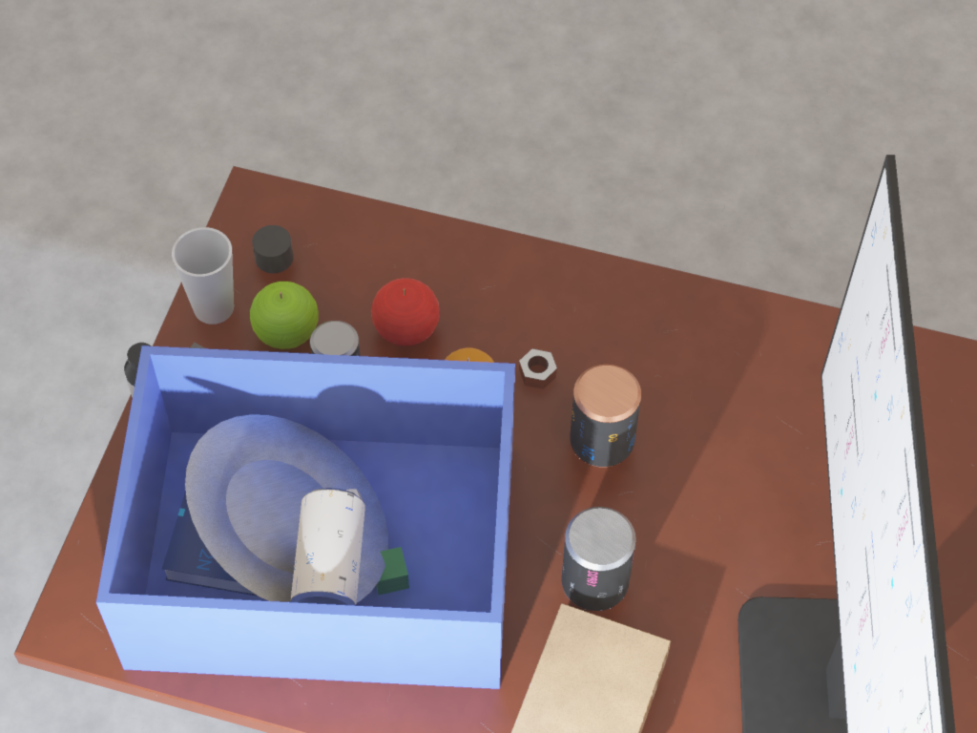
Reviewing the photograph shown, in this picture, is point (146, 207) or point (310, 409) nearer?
point (310, 409)

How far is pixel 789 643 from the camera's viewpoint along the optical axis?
2005mm

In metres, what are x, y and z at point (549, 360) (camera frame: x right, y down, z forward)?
(0.070, -0.007, 2.179)

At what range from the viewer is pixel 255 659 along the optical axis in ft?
6.409

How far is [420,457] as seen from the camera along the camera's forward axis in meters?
2.130

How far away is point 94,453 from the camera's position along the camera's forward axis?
2.867 metres

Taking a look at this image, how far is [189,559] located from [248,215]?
19.15 inches

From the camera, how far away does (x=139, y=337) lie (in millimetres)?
2978

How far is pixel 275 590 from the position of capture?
192.0cm

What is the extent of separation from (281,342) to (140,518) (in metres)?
0.288

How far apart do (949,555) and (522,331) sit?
55.3 cm

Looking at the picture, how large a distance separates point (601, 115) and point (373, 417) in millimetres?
1270

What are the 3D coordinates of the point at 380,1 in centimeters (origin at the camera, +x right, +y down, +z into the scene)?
(-19.4, -65.2, 335.4)

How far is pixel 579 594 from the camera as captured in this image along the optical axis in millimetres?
2006

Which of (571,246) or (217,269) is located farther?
(571,246)

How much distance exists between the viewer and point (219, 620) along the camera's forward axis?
1.874 metres

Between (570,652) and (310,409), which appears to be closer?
(570,652)
